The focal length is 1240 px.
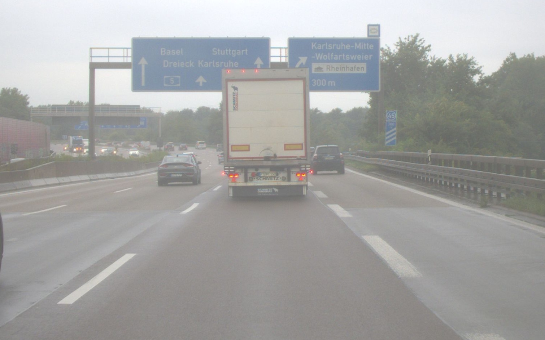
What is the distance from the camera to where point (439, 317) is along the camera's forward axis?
11.5 meters

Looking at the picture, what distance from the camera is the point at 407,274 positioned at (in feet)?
50.9

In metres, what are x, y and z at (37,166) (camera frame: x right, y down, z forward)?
(-11.58, -0.15, 61.06)

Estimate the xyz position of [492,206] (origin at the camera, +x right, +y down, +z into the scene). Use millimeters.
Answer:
(5558, 910, 31276)

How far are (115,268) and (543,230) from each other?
9902 millimetres

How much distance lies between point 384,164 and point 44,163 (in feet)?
68.5

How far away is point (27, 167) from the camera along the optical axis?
54.6 metres

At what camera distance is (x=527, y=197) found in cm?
3054

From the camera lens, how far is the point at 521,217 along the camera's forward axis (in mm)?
26730

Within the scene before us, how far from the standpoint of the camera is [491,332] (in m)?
10.5

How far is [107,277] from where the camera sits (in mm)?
15014

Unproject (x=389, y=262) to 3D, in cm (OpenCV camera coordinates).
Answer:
(162, 128, 1707)

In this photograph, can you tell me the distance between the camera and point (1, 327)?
1084 centimetres

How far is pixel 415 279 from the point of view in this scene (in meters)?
14.7

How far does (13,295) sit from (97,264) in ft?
12.4
